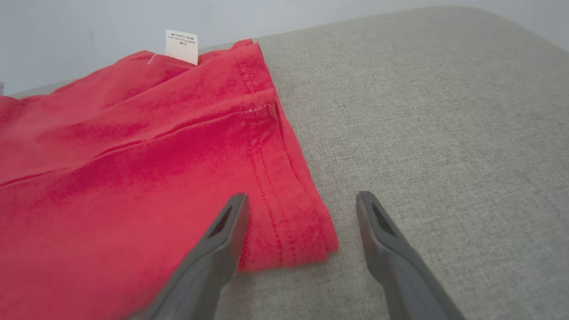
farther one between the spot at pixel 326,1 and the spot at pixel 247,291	spot at pixel 326,1
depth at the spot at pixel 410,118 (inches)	6
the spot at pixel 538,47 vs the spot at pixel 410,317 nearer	spot at pixel 410,317
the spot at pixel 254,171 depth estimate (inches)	5
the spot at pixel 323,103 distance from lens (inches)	7
